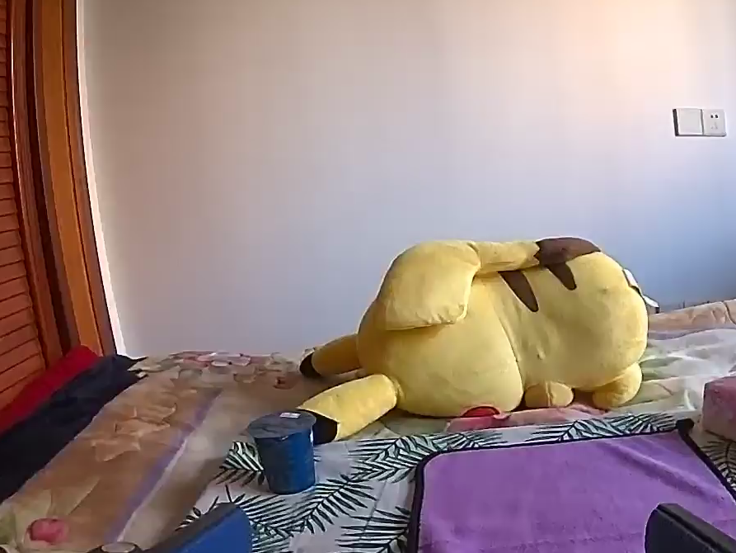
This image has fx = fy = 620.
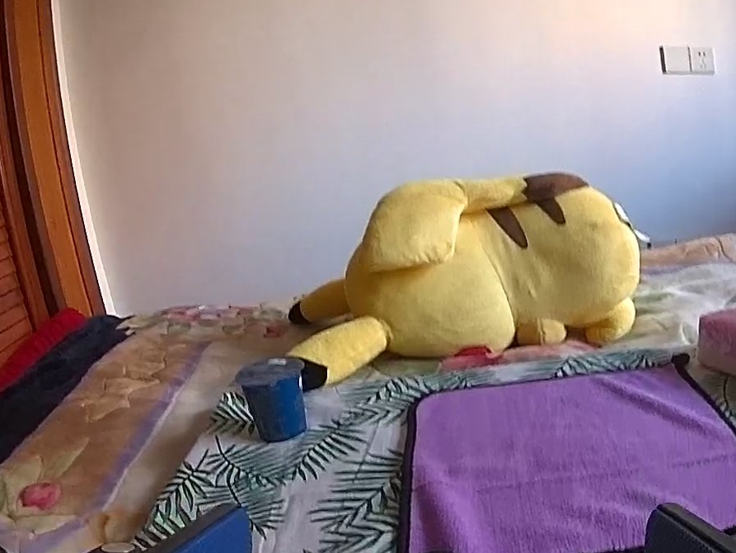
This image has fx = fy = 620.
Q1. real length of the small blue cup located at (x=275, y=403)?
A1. Around 8.1 cm.

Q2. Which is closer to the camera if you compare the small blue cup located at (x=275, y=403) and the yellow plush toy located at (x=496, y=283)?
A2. The small blue cup.

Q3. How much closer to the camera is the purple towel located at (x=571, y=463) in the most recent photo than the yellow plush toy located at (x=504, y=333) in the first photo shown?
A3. 29.7 cm.

